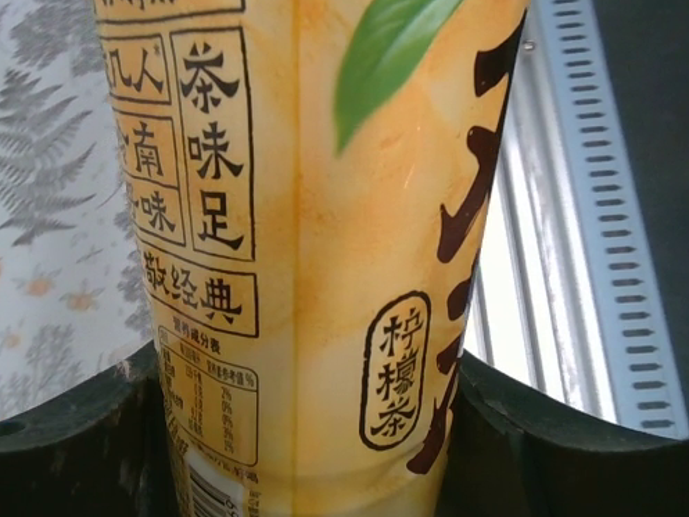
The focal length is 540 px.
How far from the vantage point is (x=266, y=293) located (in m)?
0.06

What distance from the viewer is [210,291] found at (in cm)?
6.6

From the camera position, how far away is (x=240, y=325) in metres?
0.07

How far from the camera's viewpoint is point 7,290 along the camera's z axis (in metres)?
0.38

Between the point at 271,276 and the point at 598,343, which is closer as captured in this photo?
the point at 271,276

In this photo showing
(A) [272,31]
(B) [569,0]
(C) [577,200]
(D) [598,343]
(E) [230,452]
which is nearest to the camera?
(A) [272,31]

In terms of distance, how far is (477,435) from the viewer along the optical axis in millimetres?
88

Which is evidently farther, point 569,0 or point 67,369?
point 569,0

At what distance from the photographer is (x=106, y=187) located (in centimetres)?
39.6

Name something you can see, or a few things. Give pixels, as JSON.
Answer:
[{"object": "clear plastic tea bottle", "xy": [323, 246]}]

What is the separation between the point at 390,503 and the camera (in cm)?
8.1

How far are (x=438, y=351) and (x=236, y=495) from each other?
0.04m

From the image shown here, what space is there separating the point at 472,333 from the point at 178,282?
1.031 feet

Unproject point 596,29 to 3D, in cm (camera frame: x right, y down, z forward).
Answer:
(18.8, -17.1, 41.9)

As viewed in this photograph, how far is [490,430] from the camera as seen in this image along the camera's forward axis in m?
0.08

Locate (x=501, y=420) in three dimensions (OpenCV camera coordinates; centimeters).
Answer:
(2.3, 2.4, 8.3)

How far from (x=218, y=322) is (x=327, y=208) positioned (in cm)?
2.1

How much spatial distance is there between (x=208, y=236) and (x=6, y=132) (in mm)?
442
